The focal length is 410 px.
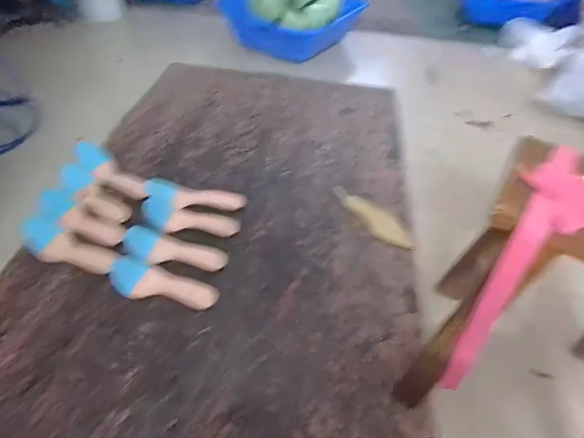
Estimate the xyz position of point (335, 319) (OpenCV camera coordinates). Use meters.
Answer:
(0.093, 0.213, 0.874)

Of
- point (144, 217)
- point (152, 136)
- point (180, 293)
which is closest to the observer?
point (180, 293)

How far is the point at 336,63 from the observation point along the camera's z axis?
208.0 centimetres

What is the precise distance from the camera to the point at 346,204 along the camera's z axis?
3.763 ft

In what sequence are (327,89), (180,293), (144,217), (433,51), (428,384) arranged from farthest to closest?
1. (433,51)
2. (327,89)
3. (144,217)
4. (180,293)
5. (428,384)

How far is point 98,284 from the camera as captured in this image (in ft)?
2.887

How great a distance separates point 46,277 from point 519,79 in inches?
75.05

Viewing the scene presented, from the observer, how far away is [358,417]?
722mm

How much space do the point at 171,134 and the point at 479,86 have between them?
1.384 meters

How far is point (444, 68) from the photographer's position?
74.04 inches

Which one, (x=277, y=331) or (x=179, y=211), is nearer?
(x=277, y=331)

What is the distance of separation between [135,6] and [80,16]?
0.272 meters

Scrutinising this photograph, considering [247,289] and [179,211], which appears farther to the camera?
[179,211]

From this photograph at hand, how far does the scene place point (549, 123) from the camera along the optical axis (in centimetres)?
168.1

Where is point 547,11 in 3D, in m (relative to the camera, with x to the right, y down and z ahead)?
(1.347, -1.092, 2.163)

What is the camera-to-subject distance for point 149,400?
724 millimetres

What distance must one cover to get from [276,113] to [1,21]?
125.2 centimetres

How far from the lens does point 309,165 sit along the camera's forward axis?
1.229 meters

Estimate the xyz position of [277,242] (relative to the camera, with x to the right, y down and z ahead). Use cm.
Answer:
(-3.5, 5.7, 100.2)

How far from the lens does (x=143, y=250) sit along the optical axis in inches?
36.49

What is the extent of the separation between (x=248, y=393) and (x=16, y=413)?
39.0 centimetres

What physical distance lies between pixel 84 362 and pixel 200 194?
0.464m

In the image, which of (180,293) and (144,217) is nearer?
(180,293)
